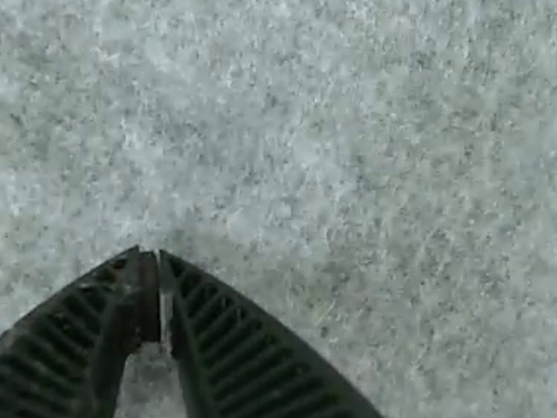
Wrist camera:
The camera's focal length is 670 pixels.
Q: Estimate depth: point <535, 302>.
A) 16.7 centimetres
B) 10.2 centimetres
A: A) 16.7 centimetres
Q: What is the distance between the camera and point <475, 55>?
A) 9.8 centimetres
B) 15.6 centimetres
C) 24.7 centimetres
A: B) 15.6 centimetres
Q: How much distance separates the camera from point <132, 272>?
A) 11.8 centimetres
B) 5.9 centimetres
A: A) 11.8 centimetres
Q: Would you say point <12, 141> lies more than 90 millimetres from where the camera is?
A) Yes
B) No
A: A) Yes
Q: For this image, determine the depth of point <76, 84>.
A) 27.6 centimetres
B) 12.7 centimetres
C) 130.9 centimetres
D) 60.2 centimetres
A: B) 12.7 centimetres
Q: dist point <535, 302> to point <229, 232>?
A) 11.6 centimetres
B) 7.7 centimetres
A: B) 7.7 centimetres
